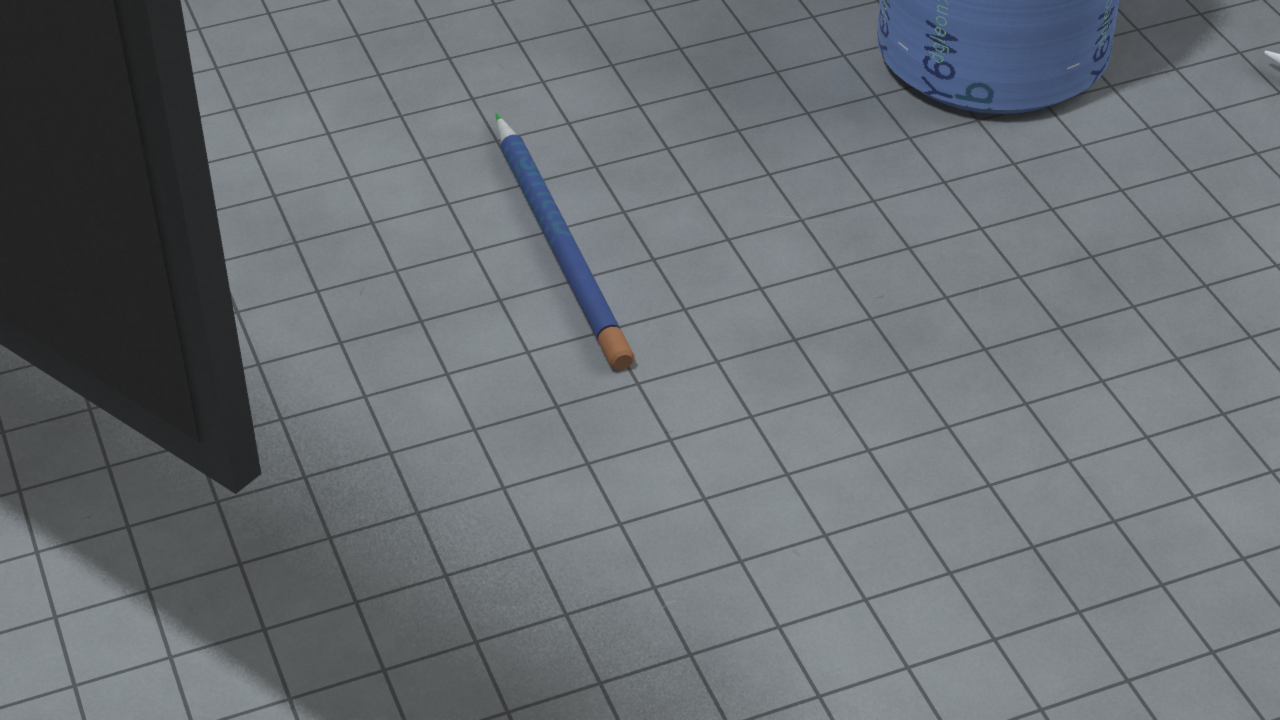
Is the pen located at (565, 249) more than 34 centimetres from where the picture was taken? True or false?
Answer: true
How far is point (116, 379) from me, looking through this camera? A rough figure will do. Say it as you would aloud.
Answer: fifty-three centimetres
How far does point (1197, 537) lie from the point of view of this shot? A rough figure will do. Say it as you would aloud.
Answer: sixty-two centimetres
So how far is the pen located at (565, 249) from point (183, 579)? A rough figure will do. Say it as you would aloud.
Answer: sixteen centimetres
